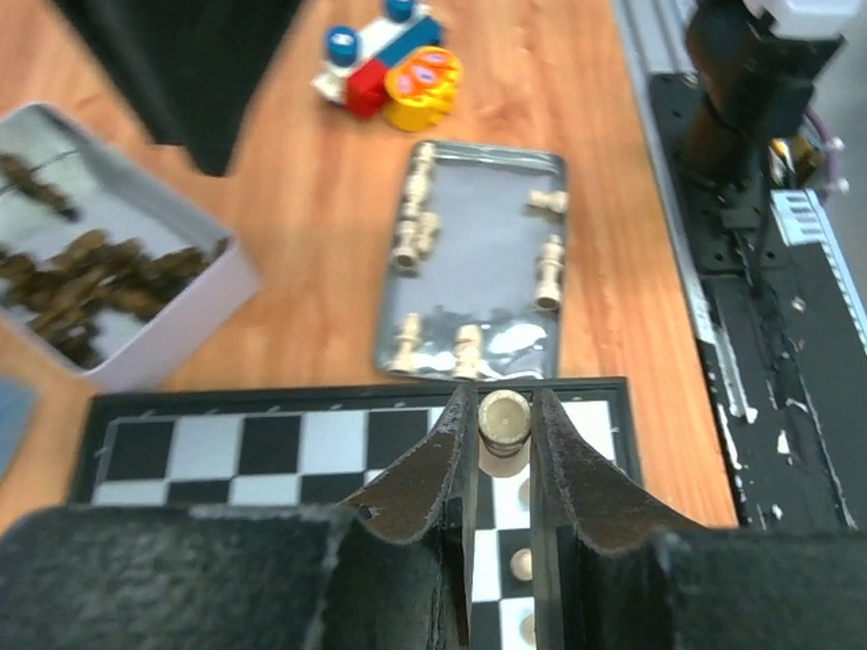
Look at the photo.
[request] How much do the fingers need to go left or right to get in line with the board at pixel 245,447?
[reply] 15.0 cm left
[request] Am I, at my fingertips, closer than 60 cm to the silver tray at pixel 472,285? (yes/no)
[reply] Yes
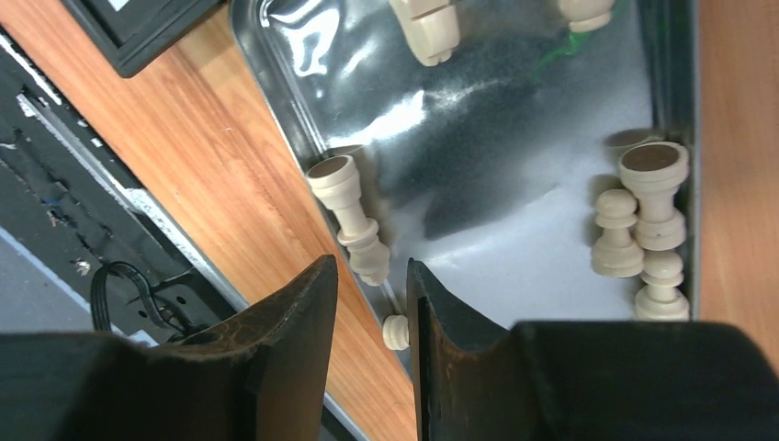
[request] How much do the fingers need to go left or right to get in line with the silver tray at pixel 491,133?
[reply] 4.1 cm right
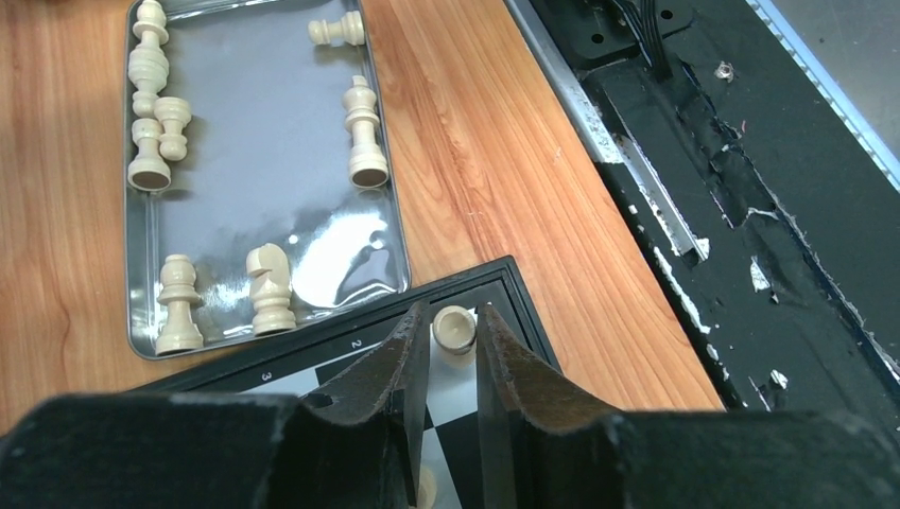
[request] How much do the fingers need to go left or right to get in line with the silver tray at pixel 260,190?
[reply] 9.2 cm left
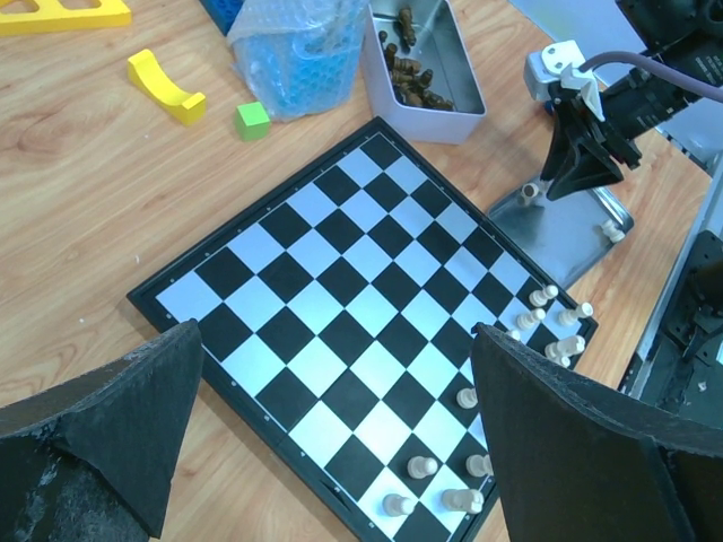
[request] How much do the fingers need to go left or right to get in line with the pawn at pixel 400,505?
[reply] 4.4 cm right
